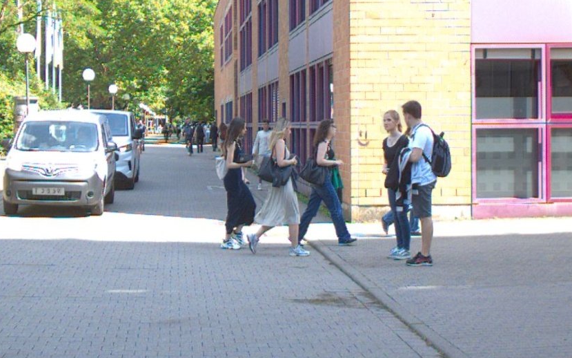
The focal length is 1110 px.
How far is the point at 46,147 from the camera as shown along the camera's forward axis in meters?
21.1

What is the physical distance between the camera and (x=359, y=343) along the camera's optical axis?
27.0 ft

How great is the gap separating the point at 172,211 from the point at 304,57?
5.74 m

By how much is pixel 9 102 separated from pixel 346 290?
133 ft

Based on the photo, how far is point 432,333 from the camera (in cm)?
867

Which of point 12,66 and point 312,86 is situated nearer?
point 312,86

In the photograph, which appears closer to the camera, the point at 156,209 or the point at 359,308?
the point at 359,308

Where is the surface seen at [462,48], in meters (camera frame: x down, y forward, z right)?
(-2.04, 18.40, 2.89)

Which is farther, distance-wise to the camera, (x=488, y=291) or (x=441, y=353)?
(x=488, y=291)

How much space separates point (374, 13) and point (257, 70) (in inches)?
843

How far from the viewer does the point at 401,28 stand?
60.0ft

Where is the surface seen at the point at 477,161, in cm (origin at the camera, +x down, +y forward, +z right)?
(-29, 1853, 315)

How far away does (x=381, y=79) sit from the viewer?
18.3 m

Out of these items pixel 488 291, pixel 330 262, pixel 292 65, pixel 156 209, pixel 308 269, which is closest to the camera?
pixel 488 291

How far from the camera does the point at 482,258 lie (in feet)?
43.5

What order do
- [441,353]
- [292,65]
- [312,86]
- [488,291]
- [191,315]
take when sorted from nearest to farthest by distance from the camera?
[441,353], [191,315], [488,291], [312,86], [292,65]

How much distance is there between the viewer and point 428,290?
427 inches

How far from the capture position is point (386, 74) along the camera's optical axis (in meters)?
18.3

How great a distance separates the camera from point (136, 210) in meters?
20.9

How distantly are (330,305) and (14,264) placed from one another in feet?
14.0

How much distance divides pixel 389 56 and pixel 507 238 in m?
4.13

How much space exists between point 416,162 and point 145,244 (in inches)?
162

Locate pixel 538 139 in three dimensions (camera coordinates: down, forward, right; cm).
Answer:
(-64, 1881, 419)
